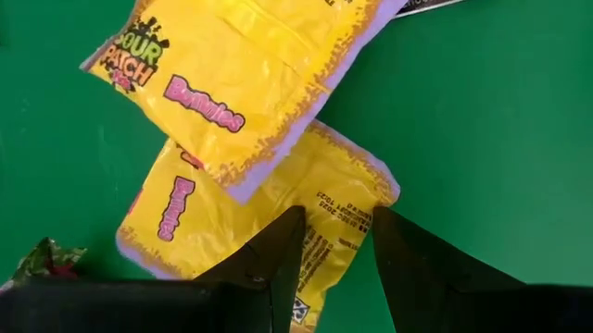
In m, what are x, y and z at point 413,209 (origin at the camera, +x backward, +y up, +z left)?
(-0.112, -0.015, -0.043)

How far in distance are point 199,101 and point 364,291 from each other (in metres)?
0.089

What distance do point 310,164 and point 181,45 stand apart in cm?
5.3

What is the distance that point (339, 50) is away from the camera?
82mm

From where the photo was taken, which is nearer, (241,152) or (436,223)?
(241,152)

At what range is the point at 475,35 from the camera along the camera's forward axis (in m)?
0.107

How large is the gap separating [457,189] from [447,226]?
0.047ft

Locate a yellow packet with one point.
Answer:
[269,217]

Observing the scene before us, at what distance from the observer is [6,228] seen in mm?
113

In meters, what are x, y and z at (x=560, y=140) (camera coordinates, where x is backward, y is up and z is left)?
(-0.111, 0.011, -0.097)

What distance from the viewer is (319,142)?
100 millimetres

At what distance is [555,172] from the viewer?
0.365 feet

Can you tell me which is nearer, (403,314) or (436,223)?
(403,314)

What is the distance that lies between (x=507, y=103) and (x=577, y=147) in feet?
0.105

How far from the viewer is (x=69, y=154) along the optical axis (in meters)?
0.112

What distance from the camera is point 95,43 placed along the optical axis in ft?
0.355

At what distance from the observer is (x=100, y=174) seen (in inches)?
4.41

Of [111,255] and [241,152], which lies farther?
[111,255]
